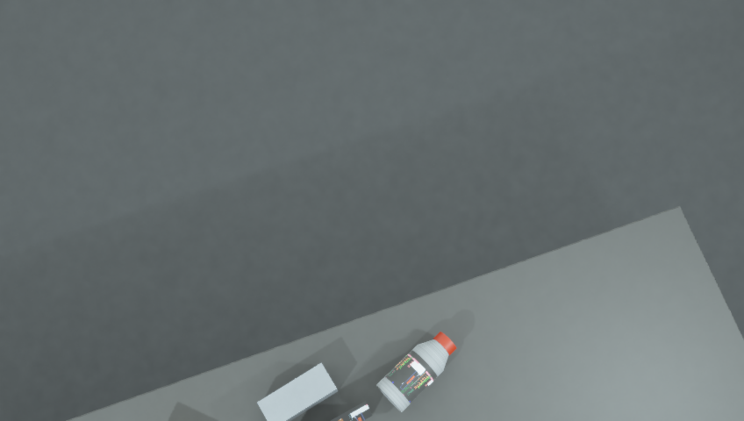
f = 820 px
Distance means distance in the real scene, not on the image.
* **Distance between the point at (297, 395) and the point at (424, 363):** 16.3 centimeters
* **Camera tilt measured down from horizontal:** 73 deg
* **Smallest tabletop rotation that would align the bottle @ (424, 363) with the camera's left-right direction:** 44 deg
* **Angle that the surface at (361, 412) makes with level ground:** 77 deg
